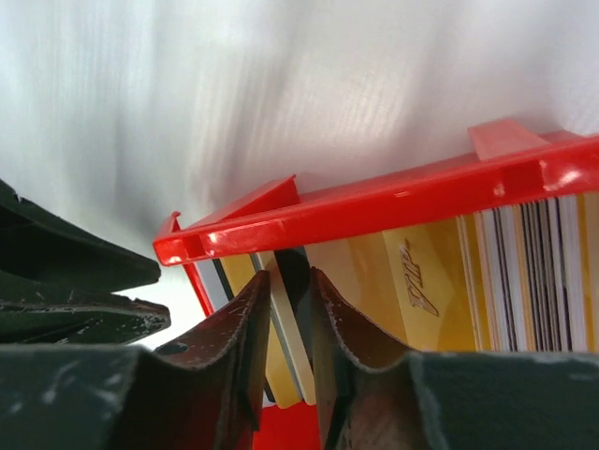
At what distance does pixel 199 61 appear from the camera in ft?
0.574

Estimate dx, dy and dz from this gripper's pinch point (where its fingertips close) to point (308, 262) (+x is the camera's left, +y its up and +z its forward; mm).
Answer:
(-8, 5, 17)

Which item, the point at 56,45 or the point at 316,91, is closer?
the point at 316,91

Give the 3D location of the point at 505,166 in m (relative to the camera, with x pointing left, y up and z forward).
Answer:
(-0.043, 0.013, 0.075)

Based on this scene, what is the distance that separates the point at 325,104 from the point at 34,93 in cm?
18.4

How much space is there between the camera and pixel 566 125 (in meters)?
0.133

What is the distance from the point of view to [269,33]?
15.9cm

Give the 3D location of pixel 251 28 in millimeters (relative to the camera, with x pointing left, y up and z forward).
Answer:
(21, 88, 161)

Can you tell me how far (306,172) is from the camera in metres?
0.175

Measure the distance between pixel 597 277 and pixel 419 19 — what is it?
0.402ft

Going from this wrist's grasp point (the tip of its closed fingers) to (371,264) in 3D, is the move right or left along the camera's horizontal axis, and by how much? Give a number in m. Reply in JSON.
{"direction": "right", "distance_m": 0.038}

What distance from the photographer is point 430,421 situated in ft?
0.120

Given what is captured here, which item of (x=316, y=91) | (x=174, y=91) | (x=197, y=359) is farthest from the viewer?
(x=174, y=91)

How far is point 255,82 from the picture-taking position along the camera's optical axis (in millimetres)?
169

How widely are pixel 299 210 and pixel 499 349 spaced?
13.0cm

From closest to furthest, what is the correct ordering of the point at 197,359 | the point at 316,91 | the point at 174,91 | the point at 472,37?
the point at 197,359
the point at 472,37
the point at 316,91
the point at 174,91

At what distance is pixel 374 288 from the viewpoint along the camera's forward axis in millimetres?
177

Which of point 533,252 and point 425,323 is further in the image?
point 425,323

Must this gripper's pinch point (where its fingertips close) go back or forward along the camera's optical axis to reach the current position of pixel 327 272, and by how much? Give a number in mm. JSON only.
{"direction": "forward", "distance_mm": 23}

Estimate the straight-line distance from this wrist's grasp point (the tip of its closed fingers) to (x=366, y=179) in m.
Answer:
0.057

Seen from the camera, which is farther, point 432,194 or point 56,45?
point 56,45

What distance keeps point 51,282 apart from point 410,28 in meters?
0.213

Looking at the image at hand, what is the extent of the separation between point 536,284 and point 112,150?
22.7 centimetres

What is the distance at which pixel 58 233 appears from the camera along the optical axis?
18.2 centimetres

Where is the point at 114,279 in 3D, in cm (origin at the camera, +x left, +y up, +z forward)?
(10.8, -3.0, 21.2)

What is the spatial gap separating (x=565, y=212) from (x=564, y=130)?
0.099ft

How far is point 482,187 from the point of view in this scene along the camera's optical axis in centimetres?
7.8
